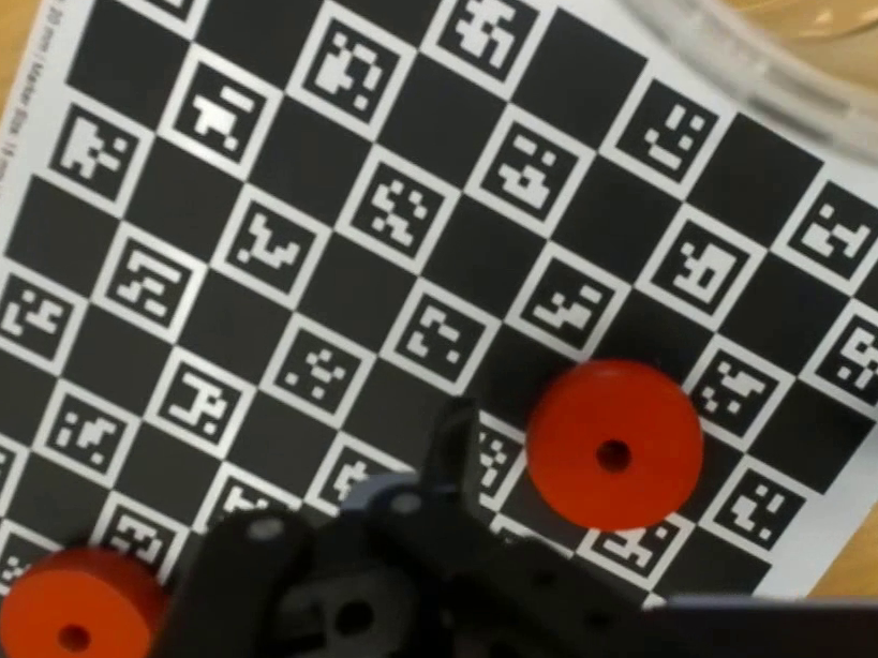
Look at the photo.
Width-wise, the orange disc located at (614, 436) comes in at 36 millimetres.
The camera sees the orange disc located at (614, 436) at a depth of 161 millimetres.
Going straight from the orange disc located at (614, 436) to the checkered board located at (372, 190) covers 70 millimetres.
